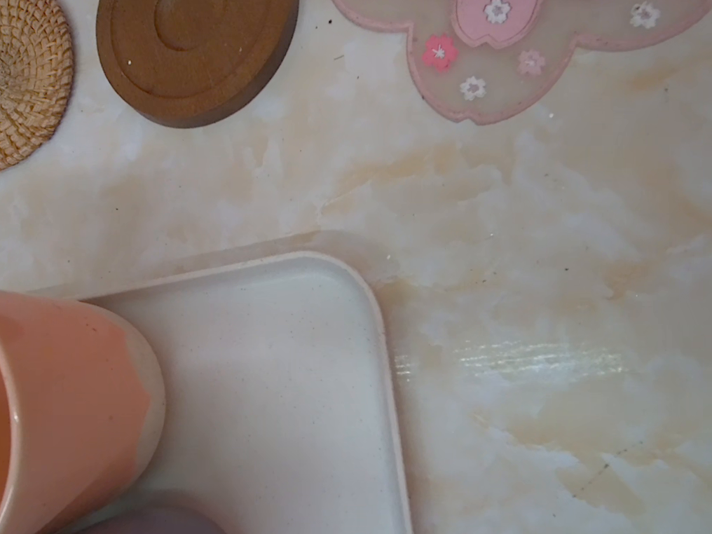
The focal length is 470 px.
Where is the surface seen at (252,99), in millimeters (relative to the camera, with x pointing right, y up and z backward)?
(-52, 75, -231)

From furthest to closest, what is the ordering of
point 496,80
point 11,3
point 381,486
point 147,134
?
point 11,3
point 147,134
point 496,80
point 381,486

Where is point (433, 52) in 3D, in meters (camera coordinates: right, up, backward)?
(0.031, 0.086, -0.222)

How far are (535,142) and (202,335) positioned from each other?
162mm

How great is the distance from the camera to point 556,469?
18.8 cm

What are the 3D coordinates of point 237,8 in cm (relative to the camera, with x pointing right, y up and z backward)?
(-5.9, 11.5, -23.1)

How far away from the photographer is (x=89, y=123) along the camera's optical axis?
244 mm

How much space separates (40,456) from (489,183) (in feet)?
0.626

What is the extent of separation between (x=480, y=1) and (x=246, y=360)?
17.6cm

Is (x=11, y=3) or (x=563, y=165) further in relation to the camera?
(x=11, y=3)

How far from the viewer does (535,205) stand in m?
0.206

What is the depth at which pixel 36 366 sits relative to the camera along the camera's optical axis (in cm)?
13.2

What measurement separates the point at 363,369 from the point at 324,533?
0.067 metres

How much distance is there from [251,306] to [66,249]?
11.3cm

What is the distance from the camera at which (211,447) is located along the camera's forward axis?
0.666ft

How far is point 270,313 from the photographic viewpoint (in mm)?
210

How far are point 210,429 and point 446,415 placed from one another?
104 millimetres

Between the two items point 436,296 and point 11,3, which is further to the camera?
point 11,3

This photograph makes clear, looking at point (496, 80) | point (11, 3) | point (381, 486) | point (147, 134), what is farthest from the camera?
point (11, 3)

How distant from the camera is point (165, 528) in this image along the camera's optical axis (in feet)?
0.546

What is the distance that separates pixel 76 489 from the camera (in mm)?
144

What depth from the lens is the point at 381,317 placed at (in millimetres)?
195

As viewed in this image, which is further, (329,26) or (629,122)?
(329,26)
